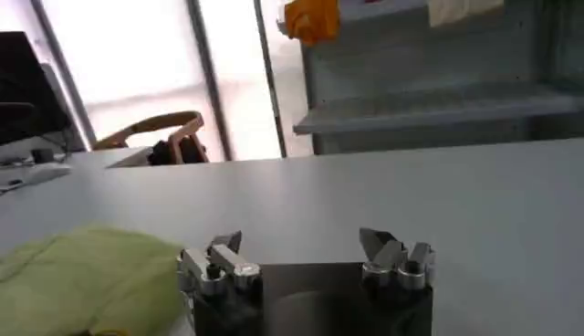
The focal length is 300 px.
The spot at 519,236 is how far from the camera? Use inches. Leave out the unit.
11.3
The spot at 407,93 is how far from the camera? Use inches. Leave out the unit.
51.7
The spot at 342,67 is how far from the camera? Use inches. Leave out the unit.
54.2
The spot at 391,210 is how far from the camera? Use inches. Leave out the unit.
14.4
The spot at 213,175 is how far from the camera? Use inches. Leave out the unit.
23.6
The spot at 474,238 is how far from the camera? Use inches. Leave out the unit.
11.5
